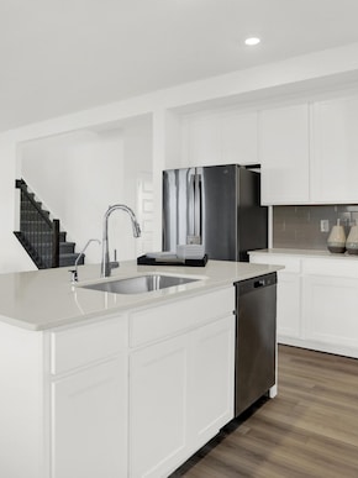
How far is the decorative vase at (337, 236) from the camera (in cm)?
403.9
